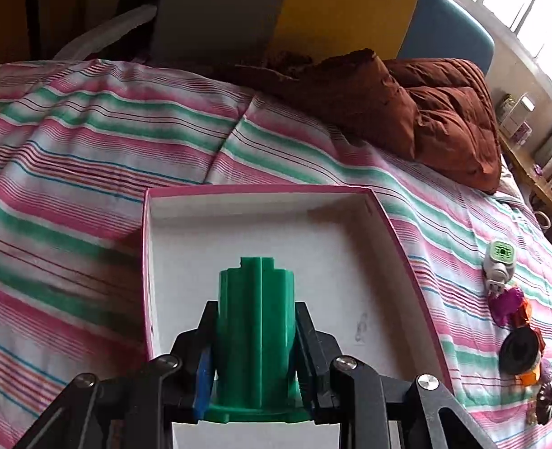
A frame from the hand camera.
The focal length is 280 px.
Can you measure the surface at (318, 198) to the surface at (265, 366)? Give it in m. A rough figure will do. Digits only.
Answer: 0.16
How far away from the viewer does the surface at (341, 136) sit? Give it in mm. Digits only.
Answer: 336
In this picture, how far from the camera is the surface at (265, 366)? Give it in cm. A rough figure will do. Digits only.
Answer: 8
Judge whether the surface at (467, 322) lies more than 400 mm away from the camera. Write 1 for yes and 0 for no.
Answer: 0
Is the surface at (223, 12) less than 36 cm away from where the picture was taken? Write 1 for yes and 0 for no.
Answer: 0
